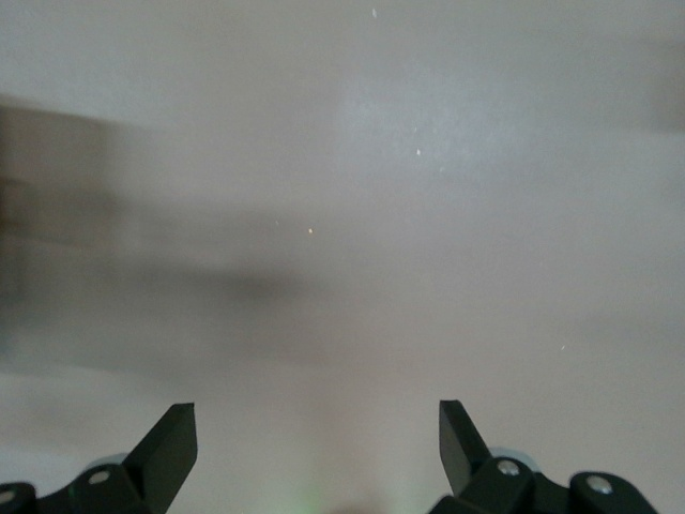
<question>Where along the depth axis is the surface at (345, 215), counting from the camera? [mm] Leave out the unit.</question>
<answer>547</answer>
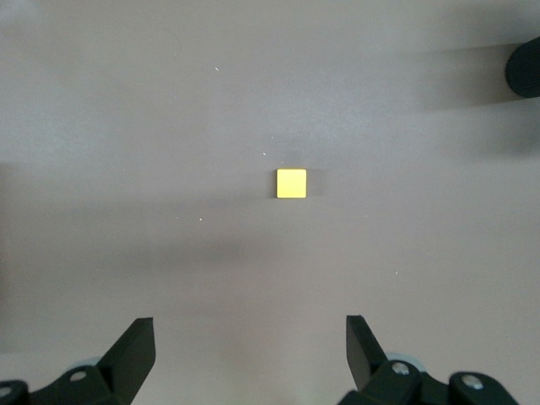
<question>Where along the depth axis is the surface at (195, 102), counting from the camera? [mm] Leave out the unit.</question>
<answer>587</answer>
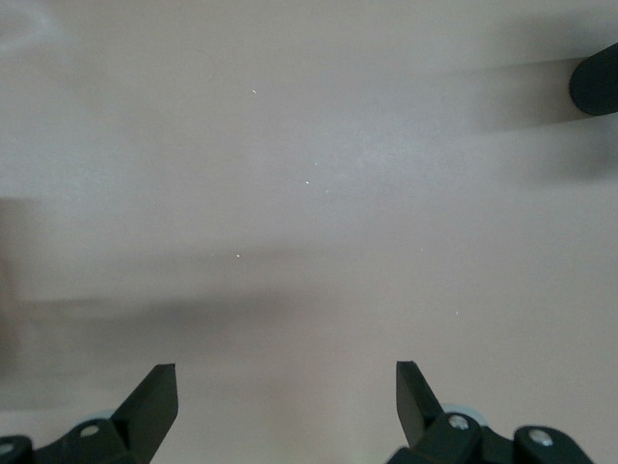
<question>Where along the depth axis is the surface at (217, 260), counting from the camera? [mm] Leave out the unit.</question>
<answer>649</answer>
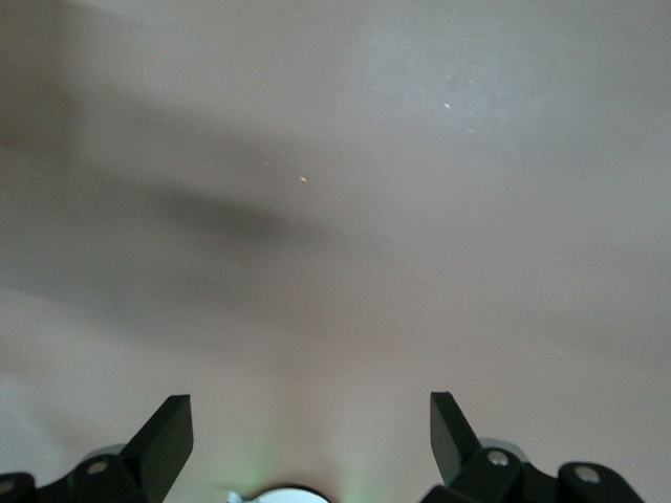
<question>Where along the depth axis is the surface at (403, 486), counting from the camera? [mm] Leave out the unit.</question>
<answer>610</answer>
